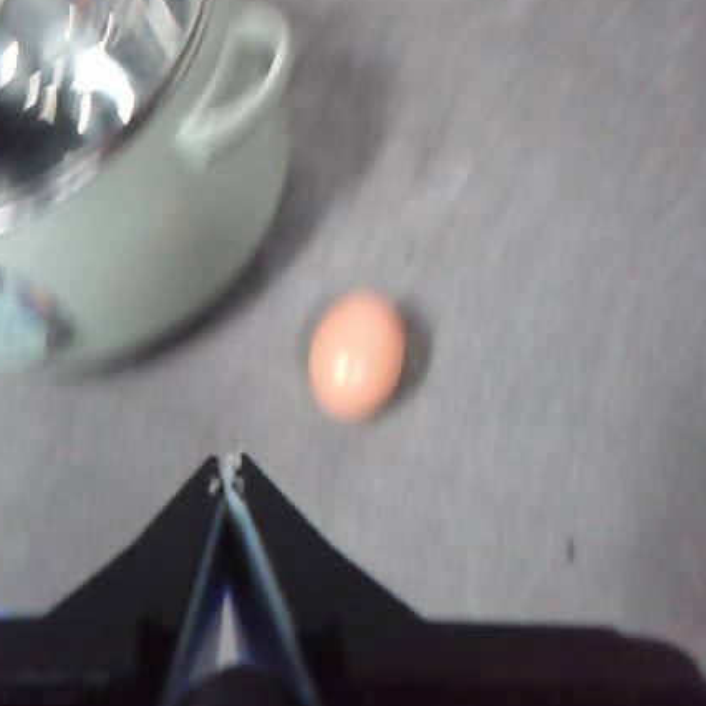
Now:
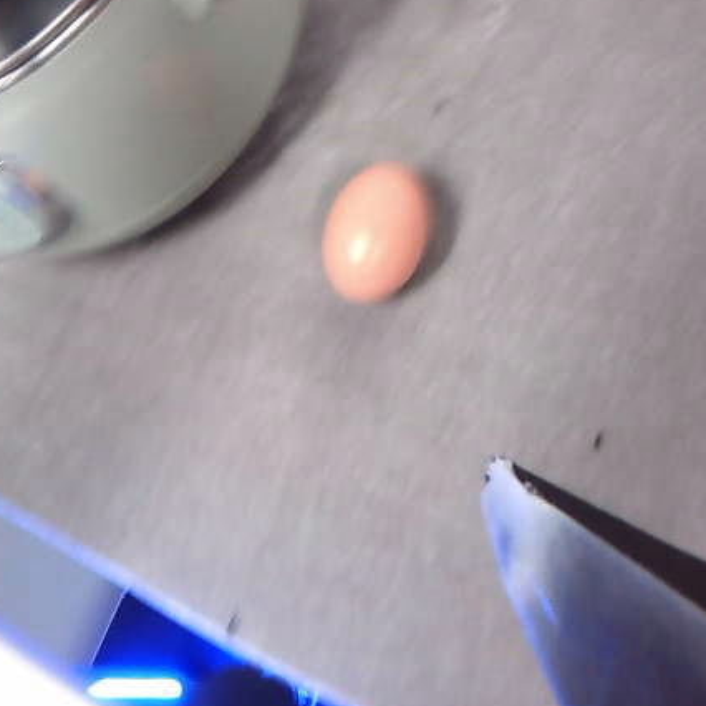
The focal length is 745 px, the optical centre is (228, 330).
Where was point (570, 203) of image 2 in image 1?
[531, 336]
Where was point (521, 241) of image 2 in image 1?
[489, 368]
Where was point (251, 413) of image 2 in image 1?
hidden
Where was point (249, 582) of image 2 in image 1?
hidden
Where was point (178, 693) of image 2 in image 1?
out of view
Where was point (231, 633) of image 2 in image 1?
out of view
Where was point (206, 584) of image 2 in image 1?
hidden
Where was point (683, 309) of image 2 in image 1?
[637, 431]
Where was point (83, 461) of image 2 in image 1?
[67, 571]
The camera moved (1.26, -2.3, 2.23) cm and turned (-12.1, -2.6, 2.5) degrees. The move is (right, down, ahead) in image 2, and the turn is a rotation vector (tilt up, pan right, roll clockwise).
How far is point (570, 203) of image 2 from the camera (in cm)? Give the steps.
Match in image 1: (531, 336)
Lens distortion: small
With the camera's turn undone = (531, 336) rotated by (12.1, 2.6, -2.5) degrees = (575, 160)
Shift in y = 160 - 203 = -43 px
Pixels from centre = 160 - 330 = -170 px
Depth = (focal length · move down - pixels from centre · move ahead) / shift = (745 · (-2.3) - (-170) · 2.23) / (-43) = (-1713.5 - (-379.1)) / (-43) = -1334.4 / (-43) = 31.0 cm
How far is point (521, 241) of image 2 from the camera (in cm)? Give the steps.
Match in image 1: (489, 368)
Lens distortion: small
With the camera's turn undone = (489, 368) rotated by (12.1, 2.6, -2.5) degrees = (529, 196)
Shift in y = 196 - 241 = -45 px
Pixels from centre = 196 - 330 = -134 px
Depth = (focal length · move down - pixels from centre · move ahead) / shift = (745 · (-2.3) - (-134) · 2.23) / (-45) = (-1713.5 - (-298.82)) / (-45) = -1414.68 / (-45) = 31.4 cm
